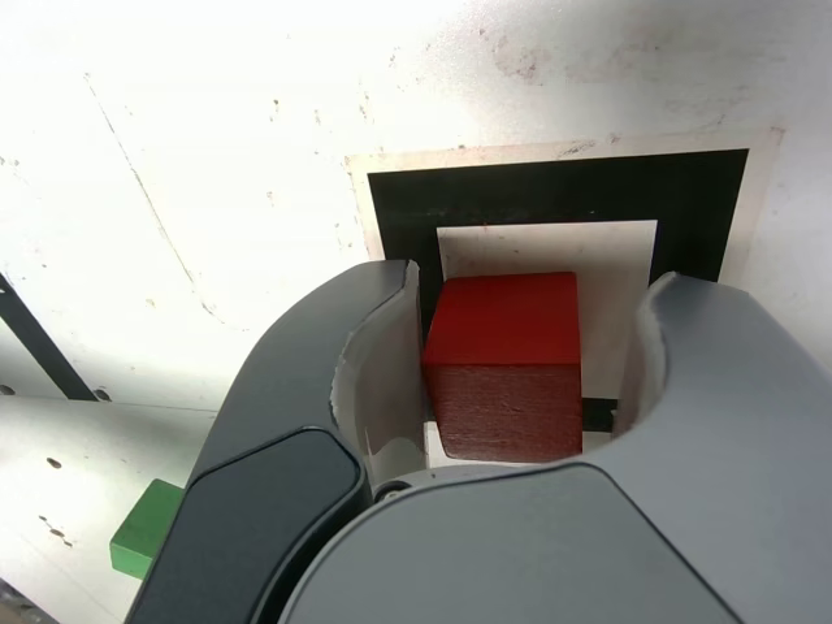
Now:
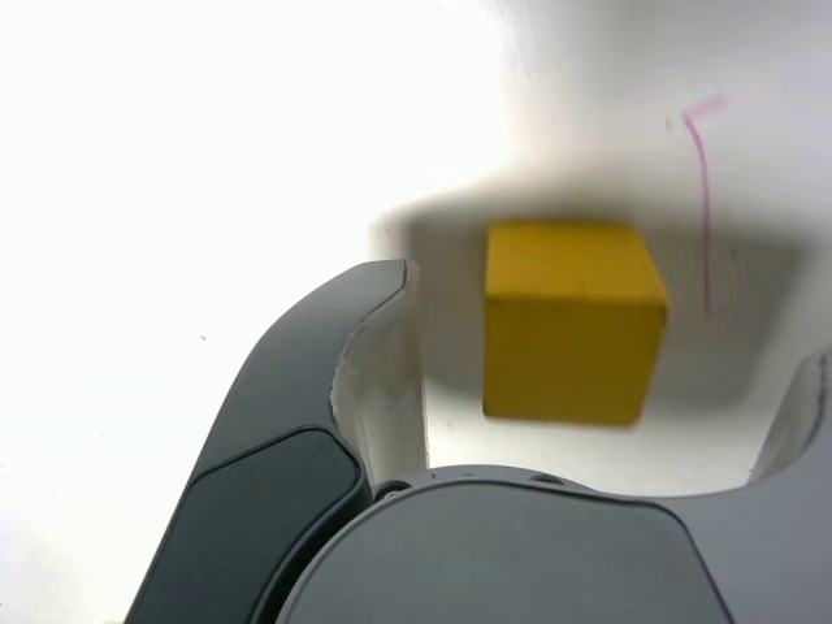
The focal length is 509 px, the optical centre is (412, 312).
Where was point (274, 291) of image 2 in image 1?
out of view
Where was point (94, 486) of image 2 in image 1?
out of view
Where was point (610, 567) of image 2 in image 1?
on the gripper
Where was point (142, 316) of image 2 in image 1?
out of view
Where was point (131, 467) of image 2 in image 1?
out of view
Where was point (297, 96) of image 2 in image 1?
out of view
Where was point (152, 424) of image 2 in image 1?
out of view
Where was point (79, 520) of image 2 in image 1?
out of view
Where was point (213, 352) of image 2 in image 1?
out of view
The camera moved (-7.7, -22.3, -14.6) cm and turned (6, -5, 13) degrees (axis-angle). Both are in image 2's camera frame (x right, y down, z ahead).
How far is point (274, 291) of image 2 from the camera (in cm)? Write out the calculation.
Same point in image 1: out of view, so can't triangulate
Depth by eye ≈ 17.3 cm
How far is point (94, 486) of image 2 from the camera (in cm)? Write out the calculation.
Same point in image 1: out of view, so can't triangulate
Depth by eye ≈ 26.5 cm
